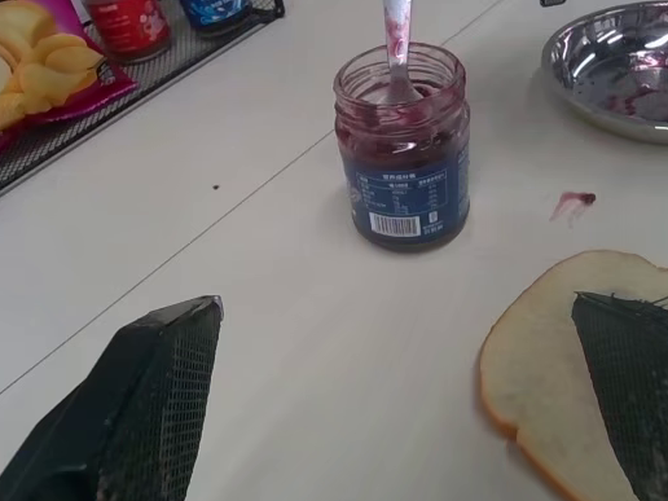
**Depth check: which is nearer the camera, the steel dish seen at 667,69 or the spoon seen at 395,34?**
The spoon

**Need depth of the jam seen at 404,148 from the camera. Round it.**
Approx. 0.20 m

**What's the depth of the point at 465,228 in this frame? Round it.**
Approx. 0.25 m

